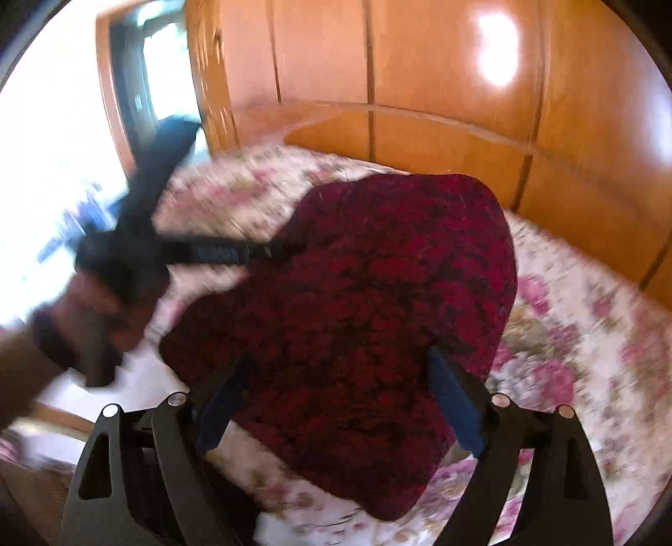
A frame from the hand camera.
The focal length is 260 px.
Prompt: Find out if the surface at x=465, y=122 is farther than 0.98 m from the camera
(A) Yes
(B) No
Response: B

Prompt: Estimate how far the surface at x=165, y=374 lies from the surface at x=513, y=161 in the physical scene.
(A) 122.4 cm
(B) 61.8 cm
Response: B

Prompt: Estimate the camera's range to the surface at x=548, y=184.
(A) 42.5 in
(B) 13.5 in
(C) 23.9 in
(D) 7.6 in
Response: B

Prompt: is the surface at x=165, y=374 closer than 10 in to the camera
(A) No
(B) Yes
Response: B

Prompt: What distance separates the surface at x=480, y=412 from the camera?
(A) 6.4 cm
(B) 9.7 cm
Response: A

